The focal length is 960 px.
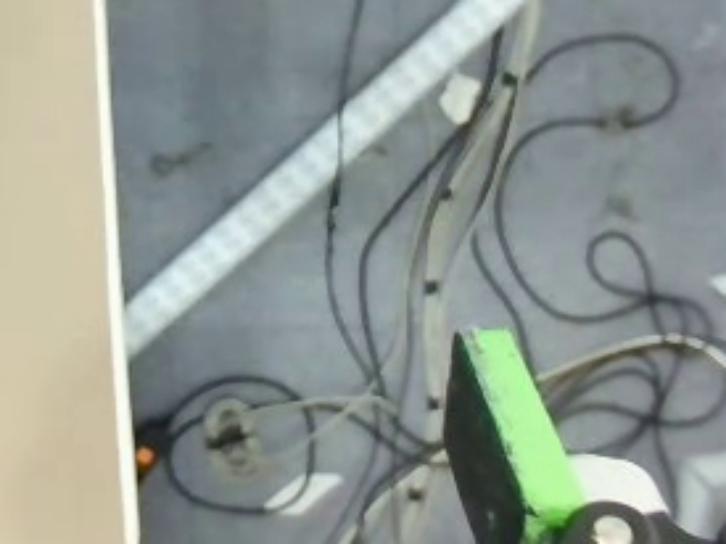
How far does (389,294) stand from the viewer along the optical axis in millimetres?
1207

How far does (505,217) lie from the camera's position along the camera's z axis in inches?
46.93

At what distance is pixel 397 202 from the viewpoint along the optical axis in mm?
1181

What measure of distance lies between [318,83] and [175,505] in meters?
0.584

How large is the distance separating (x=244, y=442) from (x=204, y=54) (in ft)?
1.649

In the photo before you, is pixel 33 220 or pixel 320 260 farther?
pixel 320 260

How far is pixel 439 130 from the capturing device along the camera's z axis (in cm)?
117.2

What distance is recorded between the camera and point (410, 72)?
1.118 m

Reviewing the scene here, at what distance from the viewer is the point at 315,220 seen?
46.24 inches

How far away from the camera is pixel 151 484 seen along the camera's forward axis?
122.9 centimetres

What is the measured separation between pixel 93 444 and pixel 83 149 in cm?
15.0

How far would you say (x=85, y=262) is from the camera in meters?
0.452

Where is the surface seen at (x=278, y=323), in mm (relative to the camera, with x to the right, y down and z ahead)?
(-104, 65, 1194)

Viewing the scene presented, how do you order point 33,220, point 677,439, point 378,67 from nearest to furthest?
point 33,220, point 378,67, point 677,439

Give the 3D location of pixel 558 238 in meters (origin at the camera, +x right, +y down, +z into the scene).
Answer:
(0.249, -0.038, 1.206)

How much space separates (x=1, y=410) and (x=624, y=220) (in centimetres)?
93.1

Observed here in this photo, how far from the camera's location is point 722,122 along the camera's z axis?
4.000ft

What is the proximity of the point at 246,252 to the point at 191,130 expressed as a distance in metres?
0.157

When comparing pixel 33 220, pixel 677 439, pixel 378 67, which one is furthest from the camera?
pixel 677 439

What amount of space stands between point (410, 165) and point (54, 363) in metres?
0.768

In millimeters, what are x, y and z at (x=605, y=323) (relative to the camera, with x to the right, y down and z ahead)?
(320, 71, 1238)

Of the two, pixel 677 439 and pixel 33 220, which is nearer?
pixel 33 220
